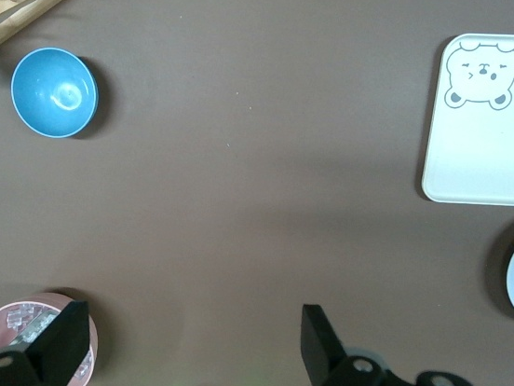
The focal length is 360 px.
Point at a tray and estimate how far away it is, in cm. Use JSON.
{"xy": [469, 159], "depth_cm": 59.5}
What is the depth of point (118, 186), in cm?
63.6
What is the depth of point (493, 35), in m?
0.555
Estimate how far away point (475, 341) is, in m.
0.663
